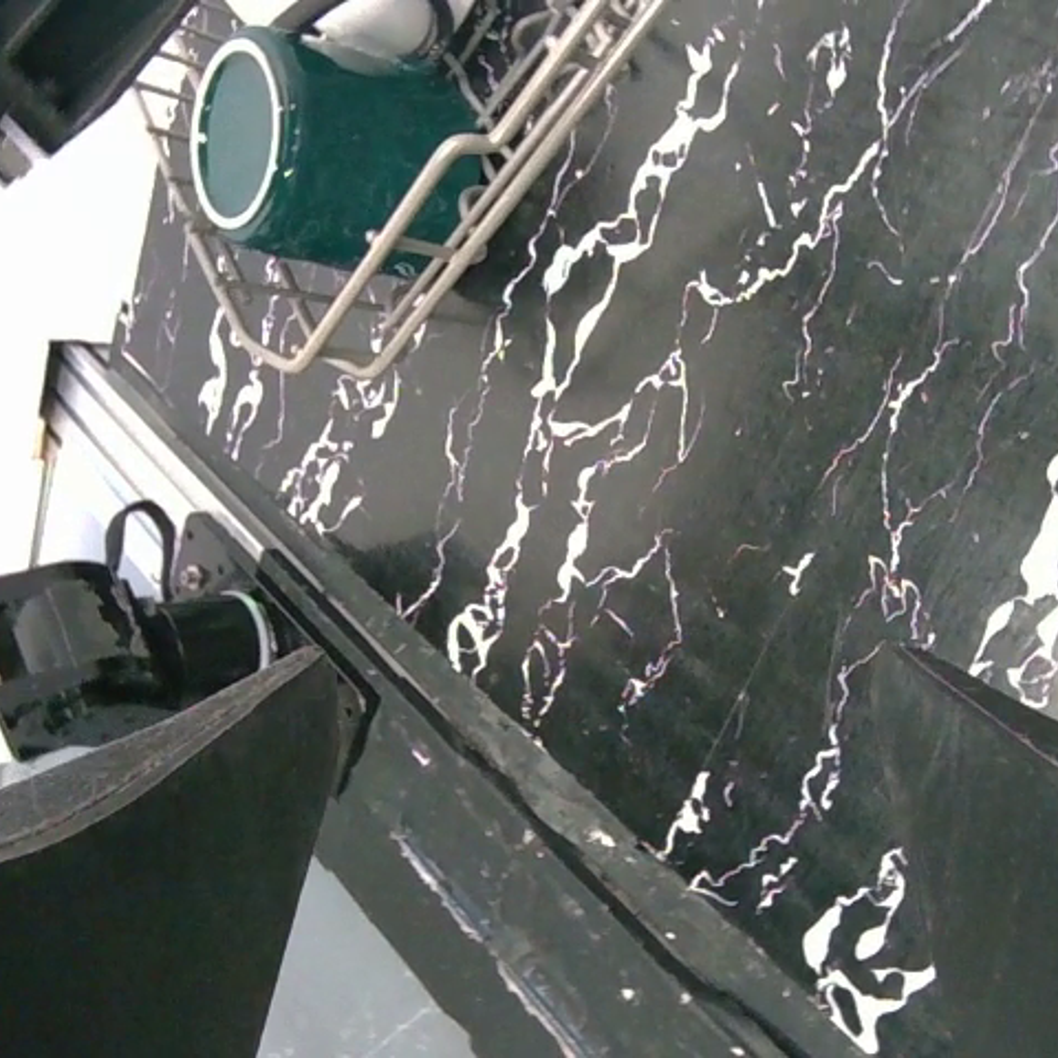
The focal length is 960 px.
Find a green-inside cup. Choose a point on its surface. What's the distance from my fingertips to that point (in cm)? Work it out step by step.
Where the fingertips would meet: pixel (570, 652), depth ≈ 14.9 cm
Green-inside cup: pixel (318, 137), depth ≈ 34.7 cm
Ahead = object depth - fingertip depth = 34.7 - 14.9 = 19.8 cm
Right of the fingertips ≈ -10.2 cm
Down from the fingertips ≈ -16.4 cm
Distance = sqrt(ahead^2 + right^2 + down^2) = sqrt(19.8^2 + (-10.2)^2 + (-16.4)^2) = 27.7 cm
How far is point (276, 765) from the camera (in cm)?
12.1
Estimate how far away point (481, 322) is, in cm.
42.0
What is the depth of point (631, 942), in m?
0.388
